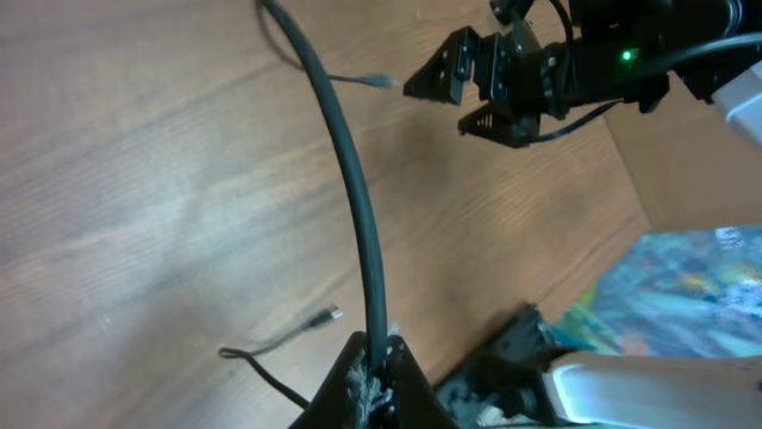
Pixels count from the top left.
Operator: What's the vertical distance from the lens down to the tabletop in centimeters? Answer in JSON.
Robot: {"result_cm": 47.4}
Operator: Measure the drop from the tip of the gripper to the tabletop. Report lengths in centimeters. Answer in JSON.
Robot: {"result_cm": 38.5}
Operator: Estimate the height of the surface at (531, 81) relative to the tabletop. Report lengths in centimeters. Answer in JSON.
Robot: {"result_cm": 25.2}
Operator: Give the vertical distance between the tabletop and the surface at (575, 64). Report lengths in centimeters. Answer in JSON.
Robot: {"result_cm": 28.9}
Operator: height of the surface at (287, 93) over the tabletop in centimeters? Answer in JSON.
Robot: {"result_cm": 0.0}
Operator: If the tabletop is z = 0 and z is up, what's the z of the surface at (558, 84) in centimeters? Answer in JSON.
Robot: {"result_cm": 27.2}
